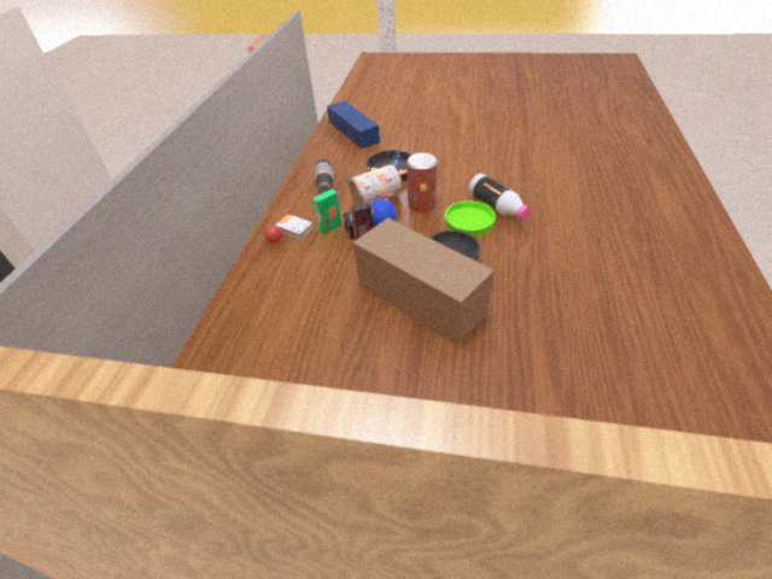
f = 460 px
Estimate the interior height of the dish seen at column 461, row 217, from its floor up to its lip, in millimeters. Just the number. 16
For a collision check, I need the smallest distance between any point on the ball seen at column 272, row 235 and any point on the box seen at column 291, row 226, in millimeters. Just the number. 10
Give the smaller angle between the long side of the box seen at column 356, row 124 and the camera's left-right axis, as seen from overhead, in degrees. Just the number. 59
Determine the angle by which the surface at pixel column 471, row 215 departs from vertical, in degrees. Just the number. 90
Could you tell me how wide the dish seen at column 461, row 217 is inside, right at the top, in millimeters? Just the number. 105
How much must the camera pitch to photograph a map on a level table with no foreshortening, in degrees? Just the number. 45
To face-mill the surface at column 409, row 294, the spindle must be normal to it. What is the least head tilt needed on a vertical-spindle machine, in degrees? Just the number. 90
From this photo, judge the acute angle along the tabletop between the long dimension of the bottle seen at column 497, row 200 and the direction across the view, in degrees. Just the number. 55
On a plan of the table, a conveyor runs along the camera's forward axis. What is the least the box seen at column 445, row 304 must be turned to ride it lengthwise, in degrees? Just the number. 45
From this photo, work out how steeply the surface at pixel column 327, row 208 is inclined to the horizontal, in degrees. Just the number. 90
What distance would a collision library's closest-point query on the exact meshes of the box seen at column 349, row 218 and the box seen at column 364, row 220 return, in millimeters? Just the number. 19
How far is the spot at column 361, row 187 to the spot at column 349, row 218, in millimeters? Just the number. 90
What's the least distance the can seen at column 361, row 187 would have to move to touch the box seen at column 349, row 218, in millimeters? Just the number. 50
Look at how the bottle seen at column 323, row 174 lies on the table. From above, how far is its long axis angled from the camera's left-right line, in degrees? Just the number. 83
